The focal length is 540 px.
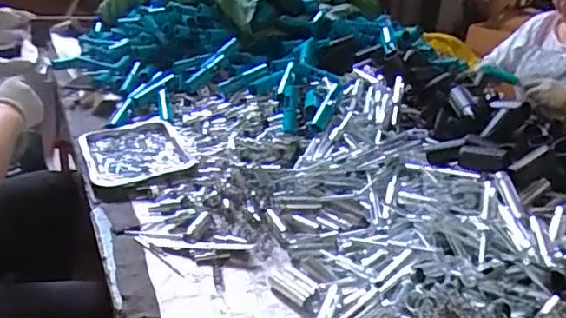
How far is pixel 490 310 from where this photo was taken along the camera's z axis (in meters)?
0.597

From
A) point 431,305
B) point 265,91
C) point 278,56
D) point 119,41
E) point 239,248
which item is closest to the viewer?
point 431,305

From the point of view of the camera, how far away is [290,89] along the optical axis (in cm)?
114.5

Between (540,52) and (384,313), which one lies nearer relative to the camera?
(384,313)

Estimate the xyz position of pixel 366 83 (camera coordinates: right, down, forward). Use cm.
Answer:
(17.7, -15.8, 113.1)

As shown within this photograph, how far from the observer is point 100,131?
112.9 centimetres

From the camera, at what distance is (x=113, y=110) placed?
1307 mm

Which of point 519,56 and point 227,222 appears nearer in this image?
point 227,222

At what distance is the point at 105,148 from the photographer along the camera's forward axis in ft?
3.626

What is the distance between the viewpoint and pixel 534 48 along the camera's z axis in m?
1.808

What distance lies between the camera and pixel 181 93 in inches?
51.34

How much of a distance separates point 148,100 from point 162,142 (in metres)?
0.227

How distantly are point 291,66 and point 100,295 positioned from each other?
639mm

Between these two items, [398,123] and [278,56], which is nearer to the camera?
[398,123]

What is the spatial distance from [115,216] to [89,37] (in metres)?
0.948

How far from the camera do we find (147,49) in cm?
140.0

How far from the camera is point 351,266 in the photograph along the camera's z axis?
2.409 ft

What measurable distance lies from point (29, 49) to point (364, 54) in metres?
1.109

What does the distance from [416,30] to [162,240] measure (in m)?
0.834

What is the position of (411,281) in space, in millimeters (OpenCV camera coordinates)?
(161, 152, 669)

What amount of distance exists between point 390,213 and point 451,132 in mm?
176

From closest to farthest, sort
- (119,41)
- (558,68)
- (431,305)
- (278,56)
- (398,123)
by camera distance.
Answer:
(431,305) → (398,123) → (278,56) → (119,41) → (558,68)

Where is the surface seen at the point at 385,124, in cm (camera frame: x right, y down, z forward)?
(19.4, -6.5, 101.2)
